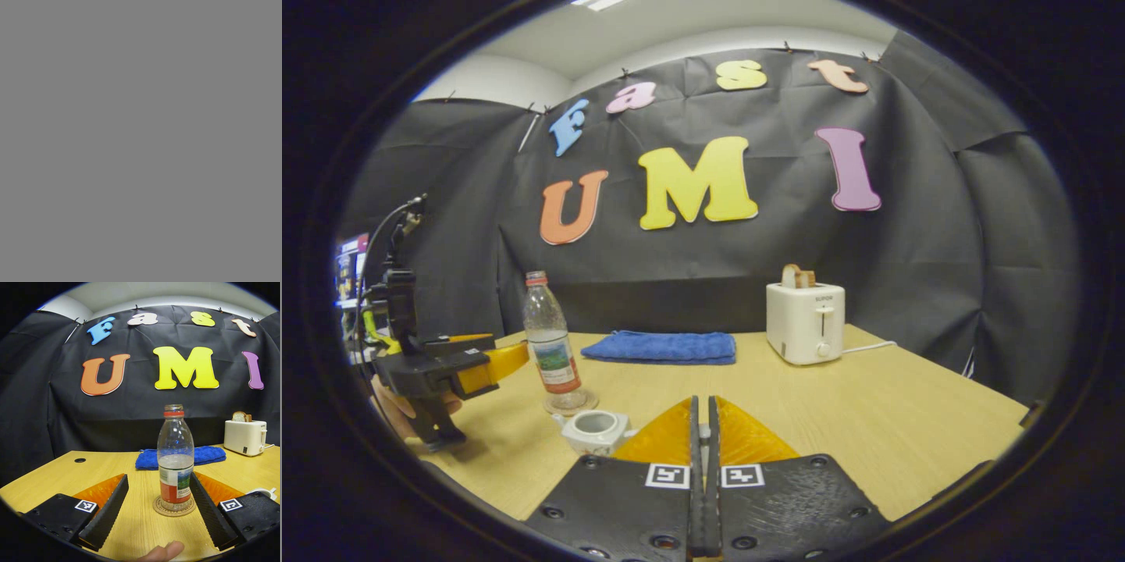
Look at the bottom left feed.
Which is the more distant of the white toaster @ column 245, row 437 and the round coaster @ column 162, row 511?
The white toaster.
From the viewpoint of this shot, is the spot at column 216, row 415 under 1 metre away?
Yes.
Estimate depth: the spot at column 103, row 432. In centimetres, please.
63.4 centimetres.
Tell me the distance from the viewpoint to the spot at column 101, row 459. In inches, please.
19.5 inches.
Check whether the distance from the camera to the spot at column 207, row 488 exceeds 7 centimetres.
Yes.
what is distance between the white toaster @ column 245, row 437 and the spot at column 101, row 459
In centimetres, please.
60.9 centimetres.
